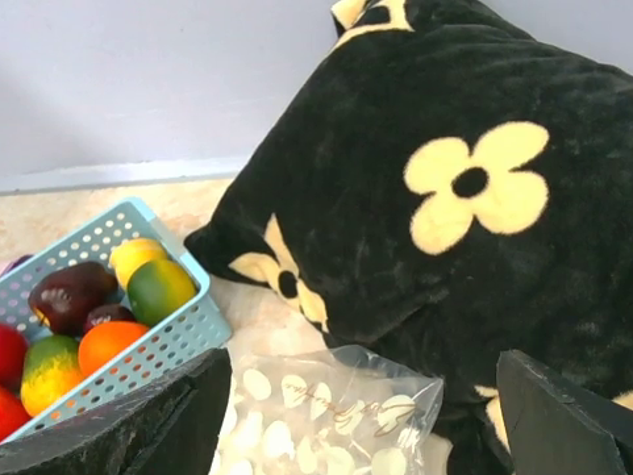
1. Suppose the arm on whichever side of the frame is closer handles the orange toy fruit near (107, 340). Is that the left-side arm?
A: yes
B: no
A
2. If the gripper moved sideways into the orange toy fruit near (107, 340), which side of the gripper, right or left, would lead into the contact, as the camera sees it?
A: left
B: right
A
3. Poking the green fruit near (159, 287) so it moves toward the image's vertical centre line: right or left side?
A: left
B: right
A
